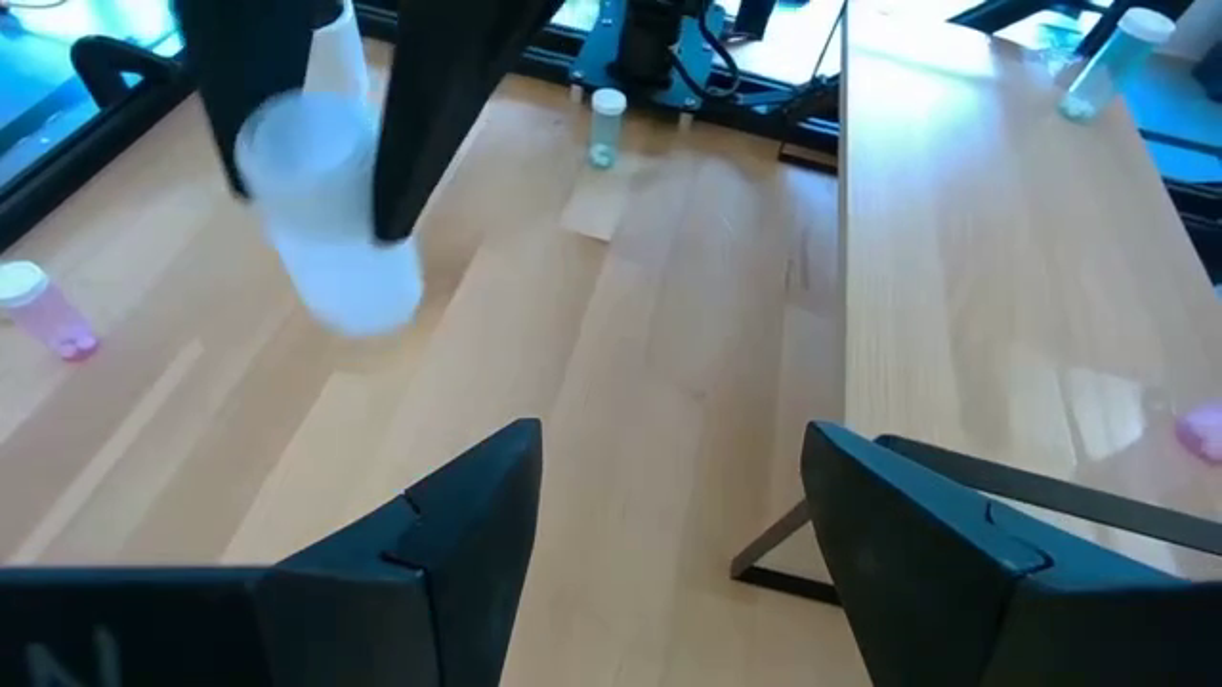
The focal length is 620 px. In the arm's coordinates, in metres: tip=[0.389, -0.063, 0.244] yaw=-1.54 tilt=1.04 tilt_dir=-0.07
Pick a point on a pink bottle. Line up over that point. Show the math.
Pink bottle: pixel (35, 304)
Spot straight below the gripper: below the picture
Offset right in the picture ≈ -0.301 m
Offset up in the picture ≈ 0.176 m
Picture right, in the arm's axes = (cos(yaw), sin(yaw)) = (cos(-1.54), sin(-1.54)) = (0.031, -1.000)
Picture up, in the arm's axes = (-sin(yaw), cos(yaw)) = (1.000, 0.031)
Move = offset right × picture right + offset up × picture up = -0.301 × (0.031, -1.000) + 0.176 × (1.000, 0.031) = (0.167, 0.306) m
Target = tip + move = (0.389, -0.063) + (0.167, 0.306) = (0.556, 0.243) m
Distance to move = √(0.167² + 0.306²) = 0.349 m
Lined up before the move (within 0.02 m)? 0.349 ≥ 0.02, so no
